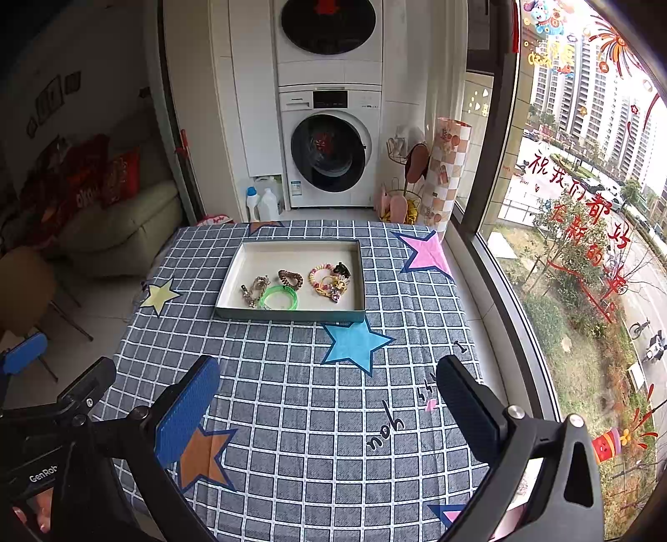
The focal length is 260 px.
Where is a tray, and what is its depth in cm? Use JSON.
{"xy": [255, 258], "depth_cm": 61.4}
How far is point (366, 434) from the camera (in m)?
0.341
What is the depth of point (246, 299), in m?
0.524
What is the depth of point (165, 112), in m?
0.938
